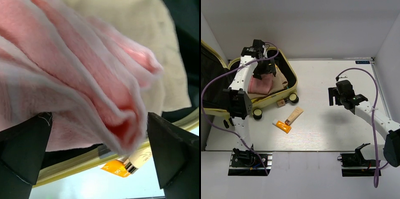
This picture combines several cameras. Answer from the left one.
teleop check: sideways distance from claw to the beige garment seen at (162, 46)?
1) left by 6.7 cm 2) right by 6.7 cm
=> 2
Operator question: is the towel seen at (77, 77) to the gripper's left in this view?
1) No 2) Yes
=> 2
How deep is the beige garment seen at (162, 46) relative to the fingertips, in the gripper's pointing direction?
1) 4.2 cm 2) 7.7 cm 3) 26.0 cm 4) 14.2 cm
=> 2
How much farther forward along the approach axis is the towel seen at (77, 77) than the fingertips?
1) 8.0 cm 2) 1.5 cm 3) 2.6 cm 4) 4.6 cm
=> 2
